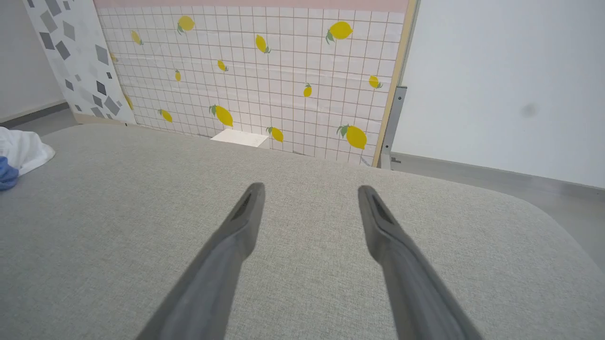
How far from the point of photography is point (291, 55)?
32.72 inches

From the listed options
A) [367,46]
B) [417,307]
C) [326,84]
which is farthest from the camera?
[326,84]

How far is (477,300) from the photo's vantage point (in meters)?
0.217

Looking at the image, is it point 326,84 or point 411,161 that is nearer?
point 326,84

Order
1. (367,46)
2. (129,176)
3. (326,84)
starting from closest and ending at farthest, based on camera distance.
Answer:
(129,176)
(367,46)
(326,84)

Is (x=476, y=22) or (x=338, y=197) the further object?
(x=476, y=22)

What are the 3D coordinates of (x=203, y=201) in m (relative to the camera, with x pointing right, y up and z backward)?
(-0.137, -0.046, -0.322)

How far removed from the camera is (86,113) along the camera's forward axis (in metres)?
1.362

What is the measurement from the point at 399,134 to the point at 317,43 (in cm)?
54.2

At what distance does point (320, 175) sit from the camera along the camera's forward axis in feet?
1.299

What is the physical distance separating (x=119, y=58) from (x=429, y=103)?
55.62 inches

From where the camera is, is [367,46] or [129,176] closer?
[129,176]

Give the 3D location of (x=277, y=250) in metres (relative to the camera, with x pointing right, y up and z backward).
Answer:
(-0.027, -0.092, -0.258)

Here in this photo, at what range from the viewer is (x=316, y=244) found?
0.268 meters

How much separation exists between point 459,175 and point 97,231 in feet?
4.111

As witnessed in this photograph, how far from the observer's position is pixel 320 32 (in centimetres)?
76.7

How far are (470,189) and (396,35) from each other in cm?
54.4

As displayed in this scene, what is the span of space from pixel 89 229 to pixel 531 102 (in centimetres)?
128.5

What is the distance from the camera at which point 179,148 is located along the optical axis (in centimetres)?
45.8

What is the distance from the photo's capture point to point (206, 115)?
1092 mm

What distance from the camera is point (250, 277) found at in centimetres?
23.1

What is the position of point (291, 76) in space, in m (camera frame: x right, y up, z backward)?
(-0.039, 0.346, -0.871)

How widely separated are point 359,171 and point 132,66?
121.2 centimetres
